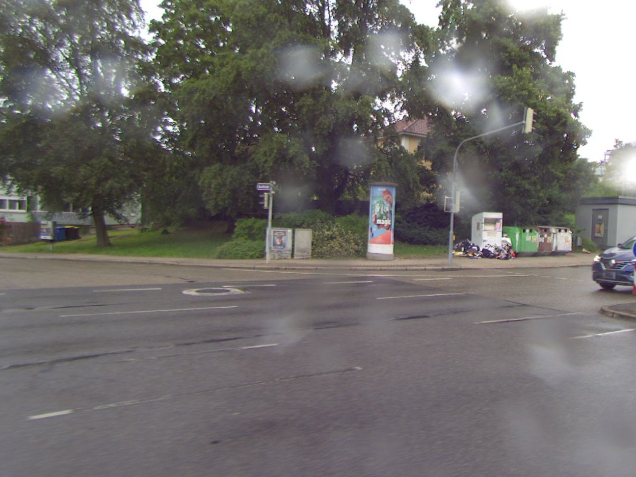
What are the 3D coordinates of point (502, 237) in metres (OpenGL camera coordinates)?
(9.61, 0.07, -25.06)

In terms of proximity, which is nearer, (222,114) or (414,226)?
(222,114)

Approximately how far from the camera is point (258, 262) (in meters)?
20.8

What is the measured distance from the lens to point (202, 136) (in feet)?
86.4

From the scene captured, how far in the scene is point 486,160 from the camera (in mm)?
33426

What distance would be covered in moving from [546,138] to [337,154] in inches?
516

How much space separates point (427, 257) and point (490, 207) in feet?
25.7

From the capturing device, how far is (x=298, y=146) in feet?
75.3

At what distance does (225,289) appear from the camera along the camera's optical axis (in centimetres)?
1228

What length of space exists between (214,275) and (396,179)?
40.6ft

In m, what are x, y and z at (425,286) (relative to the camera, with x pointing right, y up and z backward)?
(2.88, -1.24, -13.18)

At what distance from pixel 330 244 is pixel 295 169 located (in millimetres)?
4367

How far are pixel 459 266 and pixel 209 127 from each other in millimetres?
16172

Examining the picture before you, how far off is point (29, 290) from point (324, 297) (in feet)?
20.8

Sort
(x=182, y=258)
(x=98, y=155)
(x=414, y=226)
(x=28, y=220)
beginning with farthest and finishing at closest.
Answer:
(x=28, y=220), (x=414, y=226), (x=98, y=155), (x=182, y=258)

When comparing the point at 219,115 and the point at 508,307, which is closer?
the point at 508,307

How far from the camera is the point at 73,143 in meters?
29.6

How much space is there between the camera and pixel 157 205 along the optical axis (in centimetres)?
3610

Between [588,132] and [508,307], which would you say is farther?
[588,132]

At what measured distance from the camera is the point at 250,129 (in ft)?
91.6

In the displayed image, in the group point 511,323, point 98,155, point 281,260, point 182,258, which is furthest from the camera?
point 98,155

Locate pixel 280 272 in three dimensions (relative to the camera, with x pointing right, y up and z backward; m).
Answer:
(-1.21, -1.07, -17.07)

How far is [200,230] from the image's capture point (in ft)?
123
